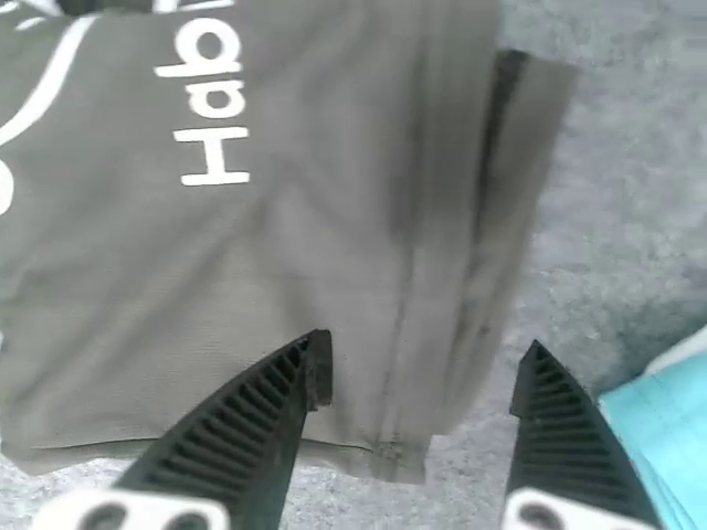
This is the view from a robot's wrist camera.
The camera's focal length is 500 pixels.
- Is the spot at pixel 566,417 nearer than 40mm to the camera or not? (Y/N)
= N.
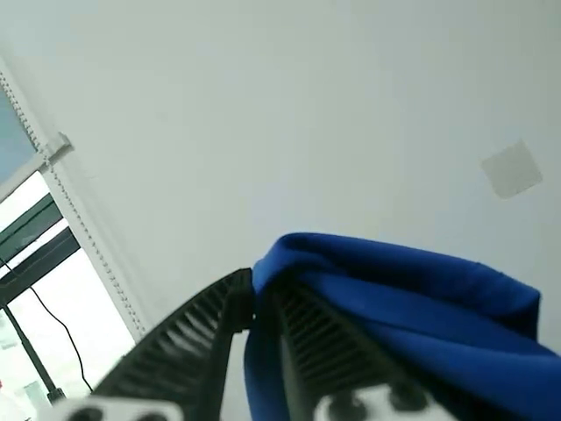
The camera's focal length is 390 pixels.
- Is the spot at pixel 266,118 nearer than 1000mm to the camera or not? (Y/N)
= Y.
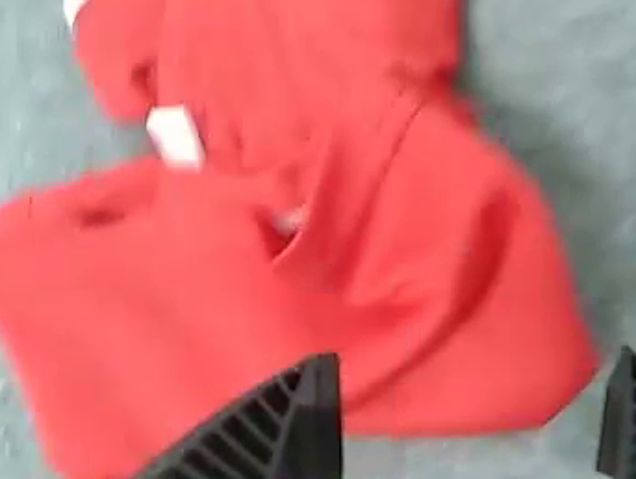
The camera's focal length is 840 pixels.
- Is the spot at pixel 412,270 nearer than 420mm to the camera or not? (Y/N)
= Y.
